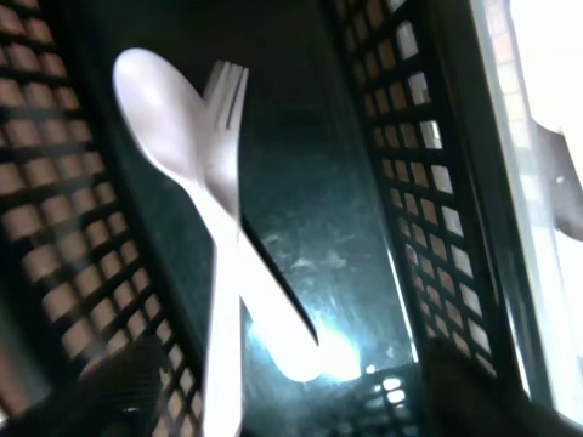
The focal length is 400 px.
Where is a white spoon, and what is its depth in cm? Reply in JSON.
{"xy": [158, 98], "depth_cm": 15.7}
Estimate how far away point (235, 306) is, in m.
0.181
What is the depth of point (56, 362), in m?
0.106
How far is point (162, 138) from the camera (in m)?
0.161
